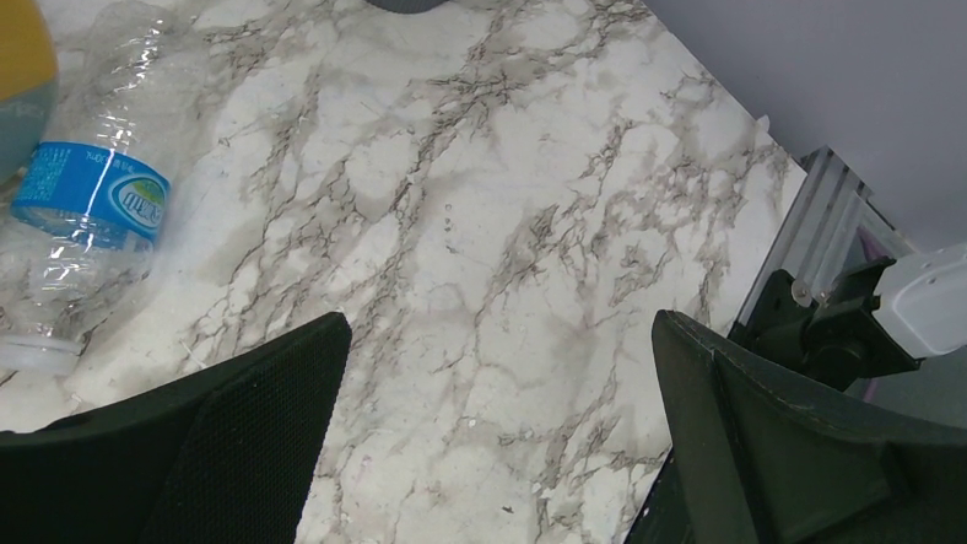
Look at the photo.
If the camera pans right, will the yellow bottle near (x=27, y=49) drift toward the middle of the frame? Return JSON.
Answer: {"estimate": "no"}
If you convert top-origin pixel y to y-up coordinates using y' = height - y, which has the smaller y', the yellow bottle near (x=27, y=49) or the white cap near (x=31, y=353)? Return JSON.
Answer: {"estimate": "the white cap"}
